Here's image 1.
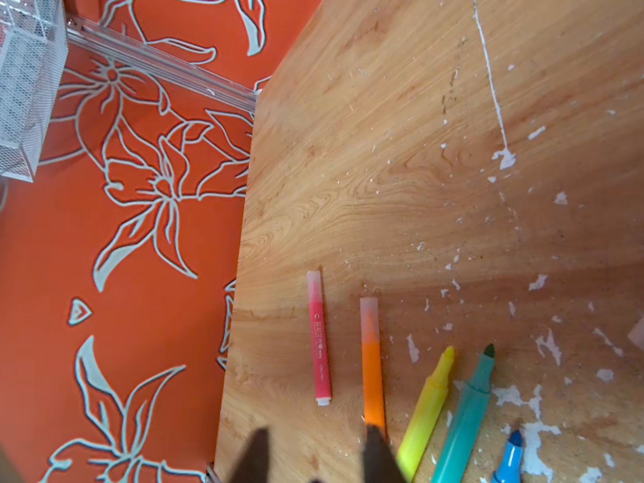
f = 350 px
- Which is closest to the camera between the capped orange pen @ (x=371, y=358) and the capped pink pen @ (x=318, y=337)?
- The capped orange pen, by the look of it.
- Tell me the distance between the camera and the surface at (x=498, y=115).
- Its depth is about 23.5 cm.
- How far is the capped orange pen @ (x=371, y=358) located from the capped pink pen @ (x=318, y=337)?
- About 9.3 cm, straight-line.
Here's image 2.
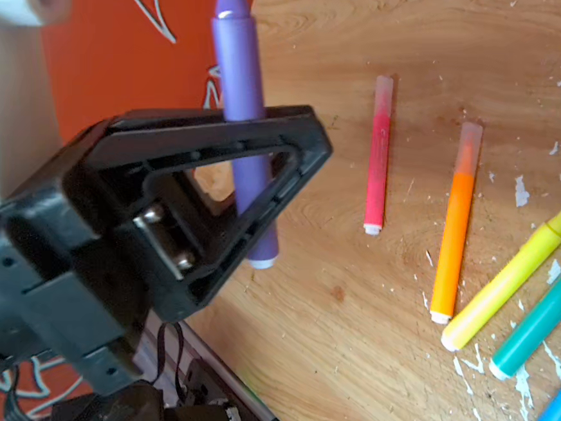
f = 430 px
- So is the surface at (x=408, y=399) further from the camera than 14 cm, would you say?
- yes
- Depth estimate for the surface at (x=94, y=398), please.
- Estimated at 37.9 cm.
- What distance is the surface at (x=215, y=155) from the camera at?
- Looks like 17.2 cm.
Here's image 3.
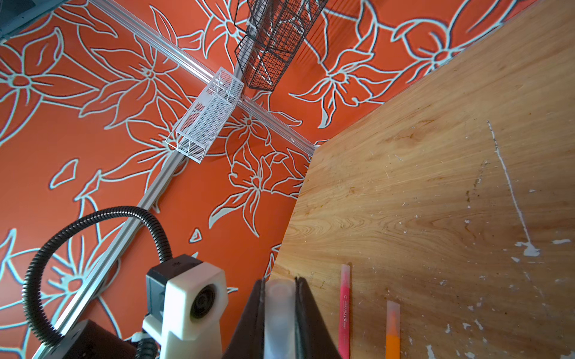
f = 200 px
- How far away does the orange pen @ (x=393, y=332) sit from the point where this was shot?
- Depth: 25.0 cm.
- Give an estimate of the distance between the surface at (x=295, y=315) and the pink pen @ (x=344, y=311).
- Just about 29.6 cm.
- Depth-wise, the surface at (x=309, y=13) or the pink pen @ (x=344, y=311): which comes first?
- It's the pink pen @ (x=344, y=311).
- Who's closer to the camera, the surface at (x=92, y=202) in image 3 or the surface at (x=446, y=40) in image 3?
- The nearer one is the surface at (x=446, y=40) in image 3.
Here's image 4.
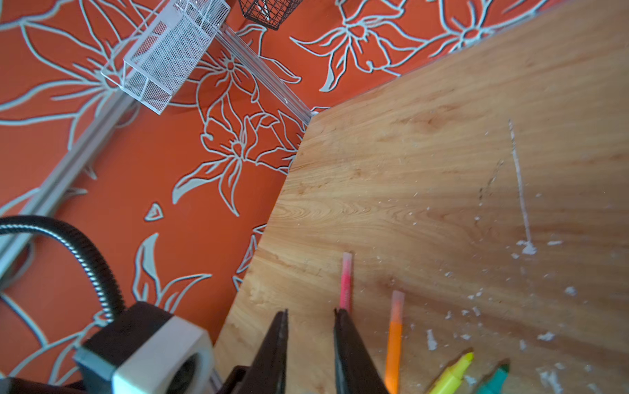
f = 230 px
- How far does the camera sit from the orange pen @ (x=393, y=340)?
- Maybe 29.1 cm.
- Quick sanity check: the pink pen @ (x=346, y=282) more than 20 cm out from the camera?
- yes
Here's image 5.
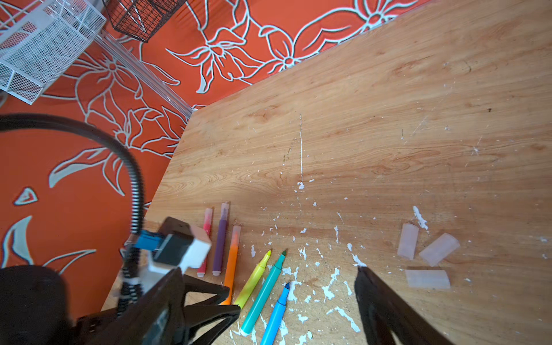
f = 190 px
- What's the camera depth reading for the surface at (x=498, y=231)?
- 19.9 cm.
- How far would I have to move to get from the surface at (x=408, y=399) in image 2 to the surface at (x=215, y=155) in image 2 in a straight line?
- Somewhere around 22.3 cm.
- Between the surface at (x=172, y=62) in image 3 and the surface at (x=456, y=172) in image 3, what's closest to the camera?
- It's the surface at (x=456, y=172) in image 3.
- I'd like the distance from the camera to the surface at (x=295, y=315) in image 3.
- Approximately 8.7 cm.
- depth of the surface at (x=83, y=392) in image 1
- That's 56.8 cm.
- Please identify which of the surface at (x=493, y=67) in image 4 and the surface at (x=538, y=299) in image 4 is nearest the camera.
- The surface at (x=538, y=299) in image 4 is nearer the lens.
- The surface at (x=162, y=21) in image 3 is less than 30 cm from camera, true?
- no
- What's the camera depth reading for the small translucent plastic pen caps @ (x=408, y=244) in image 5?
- About 22.8 cm.
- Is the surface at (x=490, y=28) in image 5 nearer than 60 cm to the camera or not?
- yes
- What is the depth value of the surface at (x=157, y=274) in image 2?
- Roughly 17.3 cm from the viewpoint.
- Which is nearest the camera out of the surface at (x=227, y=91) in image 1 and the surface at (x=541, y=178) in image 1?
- the surface at (x=541, y=178) in image 1
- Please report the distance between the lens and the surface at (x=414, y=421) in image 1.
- Approximately 23.1 cm.
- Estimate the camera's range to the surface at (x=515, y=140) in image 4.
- I'd estimate 30.7 cm.
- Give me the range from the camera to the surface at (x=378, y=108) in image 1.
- Close to 36.1 cm.
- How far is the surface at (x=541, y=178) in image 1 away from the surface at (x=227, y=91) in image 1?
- Somewhere around 73.7 cm.
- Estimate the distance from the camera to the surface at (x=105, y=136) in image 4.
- The camera is 47.3 cm from the surface at (x=105, y=136) in image 4.
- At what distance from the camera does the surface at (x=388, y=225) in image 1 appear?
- 31.3 cm or so.
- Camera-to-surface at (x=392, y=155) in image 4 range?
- It's roughly 45.3 cm from the lens.
